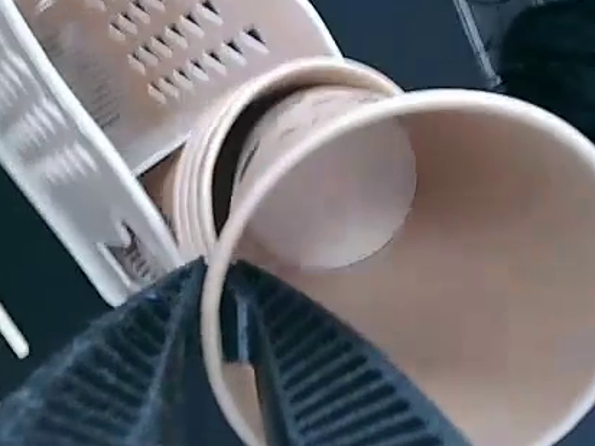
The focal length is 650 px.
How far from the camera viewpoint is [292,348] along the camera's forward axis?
0.108 metres

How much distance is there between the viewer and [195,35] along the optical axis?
0.231 meters

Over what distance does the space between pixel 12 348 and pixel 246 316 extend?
0.214 m

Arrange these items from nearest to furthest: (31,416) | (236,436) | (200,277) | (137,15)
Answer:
(31,416)
(200,277)
(137,15)
(236,436)

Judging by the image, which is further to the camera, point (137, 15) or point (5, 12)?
point (137, 15)

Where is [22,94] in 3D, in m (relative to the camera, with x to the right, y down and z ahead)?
(-0.080, -0.037, 0.186)

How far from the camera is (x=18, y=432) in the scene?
0.287 ft

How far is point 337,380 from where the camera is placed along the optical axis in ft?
0.330

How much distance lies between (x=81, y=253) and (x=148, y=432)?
216 millimetres

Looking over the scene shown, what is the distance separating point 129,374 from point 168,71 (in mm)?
182

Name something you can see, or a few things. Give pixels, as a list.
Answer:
- nested cups (188, 189)
- paper cup (451, 269)

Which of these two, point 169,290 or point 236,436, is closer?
point 169,290

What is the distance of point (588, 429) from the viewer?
0.463 m

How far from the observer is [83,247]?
286 mm

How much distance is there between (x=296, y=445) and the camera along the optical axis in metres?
0.090

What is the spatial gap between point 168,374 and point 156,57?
183 millimetres

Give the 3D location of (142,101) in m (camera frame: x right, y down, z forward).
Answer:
(-0.069, -0.054, 0.286)

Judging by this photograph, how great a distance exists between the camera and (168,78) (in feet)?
0.864
